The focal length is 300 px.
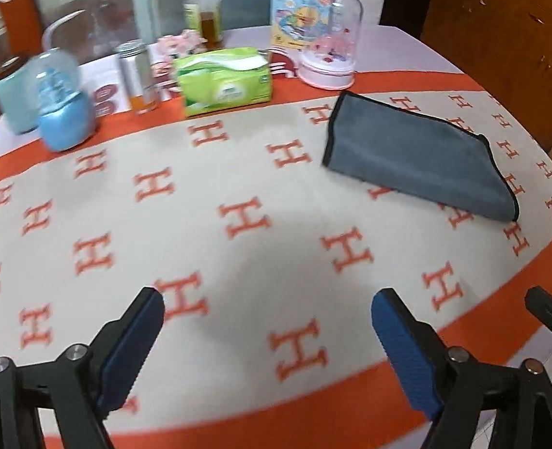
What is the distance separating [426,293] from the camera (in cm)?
28.7

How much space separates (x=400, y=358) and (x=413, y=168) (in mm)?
330

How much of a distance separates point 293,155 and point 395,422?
332 millimetres

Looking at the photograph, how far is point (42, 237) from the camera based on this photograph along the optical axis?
11.39 inches

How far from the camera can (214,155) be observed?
1.229 ft

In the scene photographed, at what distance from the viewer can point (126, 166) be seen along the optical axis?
35.8 centimetres

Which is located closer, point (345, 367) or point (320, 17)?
point (345, 367)

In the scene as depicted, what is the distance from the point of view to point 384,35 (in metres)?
0.692

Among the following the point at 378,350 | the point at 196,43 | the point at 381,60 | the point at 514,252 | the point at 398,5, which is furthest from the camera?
the point at 398,5

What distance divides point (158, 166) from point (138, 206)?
0.066m

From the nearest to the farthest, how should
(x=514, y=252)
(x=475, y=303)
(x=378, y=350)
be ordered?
(x=378, y=350) < (x=475, y=303) < (x=514, y=252)

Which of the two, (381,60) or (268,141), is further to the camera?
(381,60)

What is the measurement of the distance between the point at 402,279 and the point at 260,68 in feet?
1.115

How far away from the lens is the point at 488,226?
34.0 cm

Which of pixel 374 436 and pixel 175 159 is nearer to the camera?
pixel 374 436

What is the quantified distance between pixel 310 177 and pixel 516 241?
321mm

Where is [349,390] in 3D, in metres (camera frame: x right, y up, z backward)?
(0.066, -0.149, -0.232)

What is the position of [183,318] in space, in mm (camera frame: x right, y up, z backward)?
(-86, -88, -260)

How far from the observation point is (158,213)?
322 mm

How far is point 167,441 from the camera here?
0.641ft

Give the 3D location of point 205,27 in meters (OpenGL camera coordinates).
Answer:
(-0.139, 0.394, -0.491)

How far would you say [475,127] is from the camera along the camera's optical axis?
1.550ft

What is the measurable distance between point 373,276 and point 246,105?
0.316 m
